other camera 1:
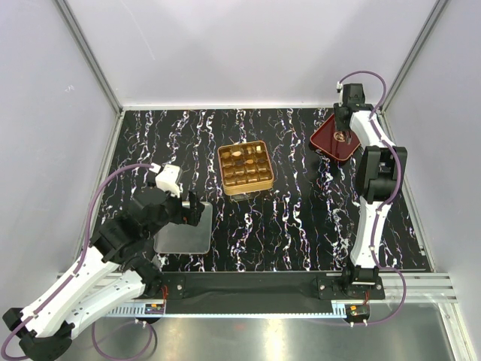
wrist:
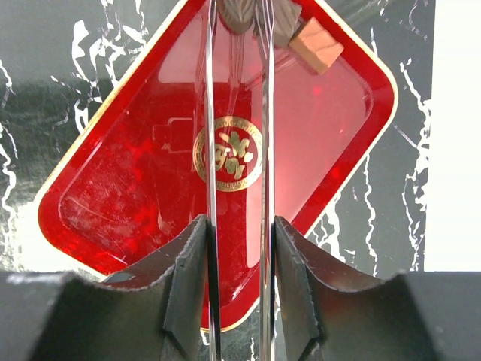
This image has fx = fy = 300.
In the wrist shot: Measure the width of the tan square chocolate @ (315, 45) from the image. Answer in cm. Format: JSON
{"estimate_cm": 3.2}
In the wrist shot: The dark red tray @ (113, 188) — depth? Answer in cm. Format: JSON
{"estimate_cm": 20.6}
